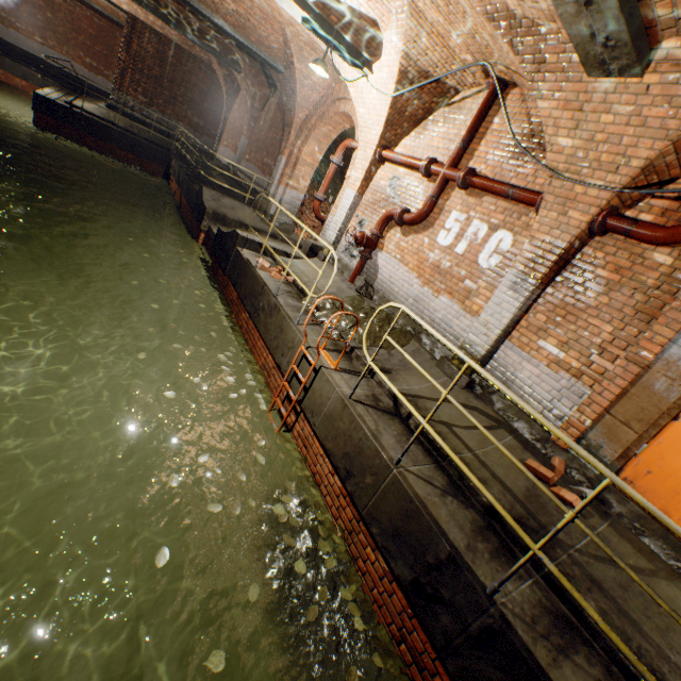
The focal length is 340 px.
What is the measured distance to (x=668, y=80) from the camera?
321 centimetres

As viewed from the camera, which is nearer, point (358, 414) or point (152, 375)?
point (358, 414)

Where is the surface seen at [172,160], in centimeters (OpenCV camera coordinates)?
(-793, -853, 1611)

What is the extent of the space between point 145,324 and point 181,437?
5.50 meters

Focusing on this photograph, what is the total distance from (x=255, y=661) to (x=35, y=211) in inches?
740

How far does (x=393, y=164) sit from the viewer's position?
24.9 ft

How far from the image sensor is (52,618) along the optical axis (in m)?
5.05

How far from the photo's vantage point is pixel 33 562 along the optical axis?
5.57m

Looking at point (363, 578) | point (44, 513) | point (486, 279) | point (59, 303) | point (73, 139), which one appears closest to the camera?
point (363, 578)

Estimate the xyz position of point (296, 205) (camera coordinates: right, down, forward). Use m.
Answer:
(-1.57, -4.77, 12.07)

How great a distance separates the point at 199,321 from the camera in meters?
9.23

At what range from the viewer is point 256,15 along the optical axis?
830 cm

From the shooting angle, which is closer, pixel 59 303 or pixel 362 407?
pixel 362 407

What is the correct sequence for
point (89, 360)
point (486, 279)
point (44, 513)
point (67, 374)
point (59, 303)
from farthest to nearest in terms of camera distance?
point (59, 303) > point (89, 360) > point (67, 374) > point (44, 513) > point (486, 279)

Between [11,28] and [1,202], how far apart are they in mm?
14089

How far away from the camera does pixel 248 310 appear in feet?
22.0

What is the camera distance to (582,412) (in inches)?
160

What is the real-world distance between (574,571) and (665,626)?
76 cm

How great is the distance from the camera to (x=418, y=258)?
6590 millimetres

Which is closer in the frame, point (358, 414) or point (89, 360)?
point (358, 414)

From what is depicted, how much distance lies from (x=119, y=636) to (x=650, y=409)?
25.5 ft

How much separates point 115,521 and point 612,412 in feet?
26.9

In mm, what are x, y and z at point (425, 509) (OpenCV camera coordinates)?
(769, 1533, 3096)
